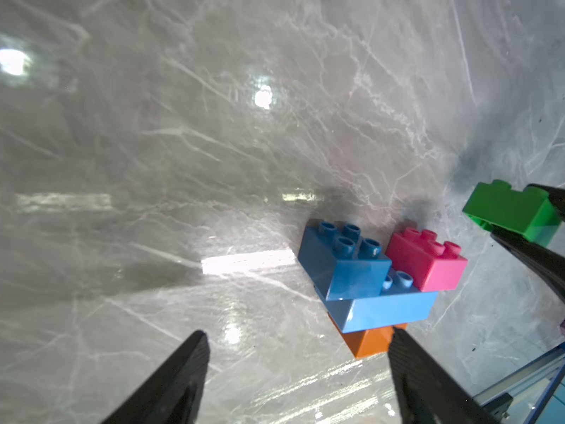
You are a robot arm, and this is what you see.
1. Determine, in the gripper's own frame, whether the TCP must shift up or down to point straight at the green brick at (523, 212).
up
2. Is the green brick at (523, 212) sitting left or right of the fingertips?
right
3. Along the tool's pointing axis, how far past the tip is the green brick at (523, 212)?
about 4.3 centimetres
